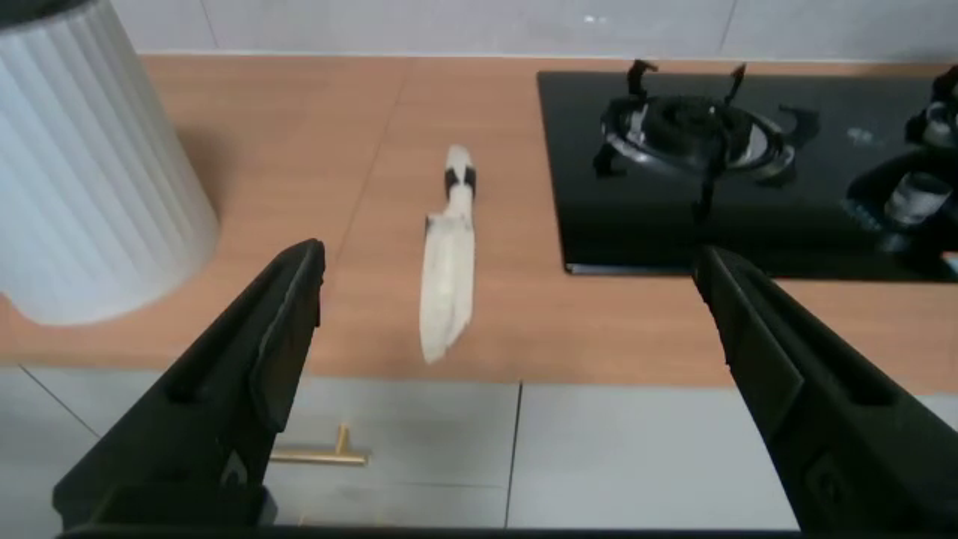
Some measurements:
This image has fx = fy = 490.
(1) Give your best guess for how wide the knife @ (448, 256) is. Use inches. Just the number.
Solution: 1.5
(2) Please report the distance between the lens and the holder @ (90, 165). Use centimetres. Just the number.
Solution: 31.0
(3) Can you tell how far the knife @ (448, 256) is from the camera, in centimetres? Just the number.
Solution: 37.1
